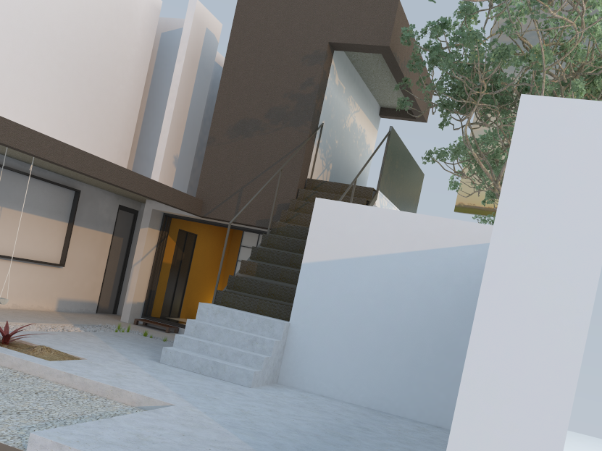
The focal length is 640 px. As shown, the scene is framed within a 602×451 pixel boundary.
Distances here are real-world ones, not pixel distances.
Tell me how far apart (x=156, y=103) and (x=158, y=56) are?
946 millimetres

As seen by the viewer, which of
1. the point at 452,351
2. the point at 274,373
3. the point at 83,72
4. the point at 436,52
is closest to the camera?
the point at 452,351

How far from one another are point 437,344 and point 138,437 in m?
3.82

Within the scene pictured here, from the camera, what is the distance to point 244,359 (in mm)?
7011

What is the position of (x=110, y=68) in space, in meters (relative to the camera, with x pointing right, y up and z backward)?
(-3.18, 2.61, -11.05)

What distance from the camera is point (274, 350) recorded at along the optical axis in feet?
23.5

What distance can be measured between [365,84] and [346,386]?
692 centimetres

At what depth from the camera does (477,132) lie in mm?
21659

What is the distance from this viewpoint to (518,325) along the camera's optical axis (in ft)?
9.34

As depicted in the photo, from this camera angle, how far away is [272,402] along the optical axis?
20.1 ft

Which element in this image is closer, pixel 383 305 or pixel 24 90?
pixel 383 305

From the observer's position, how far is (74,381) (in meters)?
5.53

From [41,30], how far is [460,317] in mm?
7194

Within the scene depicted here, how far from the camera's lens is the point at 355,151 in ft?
40.9

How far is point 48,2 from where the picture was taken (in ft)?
31.6

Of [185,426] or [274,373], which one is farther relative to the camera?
[274,373]

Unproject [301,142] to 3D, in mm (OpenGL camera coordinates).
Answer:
(14, 1292, -10176)

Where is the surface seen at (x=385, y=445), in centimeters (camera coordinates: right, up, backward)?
(71, -185, -524)

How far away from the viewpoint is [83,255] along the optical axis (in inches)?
435

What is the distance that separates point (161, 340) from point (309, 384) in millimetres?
3441

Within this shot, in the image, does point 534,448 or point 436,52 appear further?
point 436,52

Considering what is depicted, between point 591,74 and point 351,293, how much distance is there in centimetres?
387

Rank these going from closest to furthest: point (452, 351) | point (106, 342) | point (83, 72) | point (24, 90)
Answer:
point (452, 351)
point (106, 342)
point (24, 90)
point (83, 72)
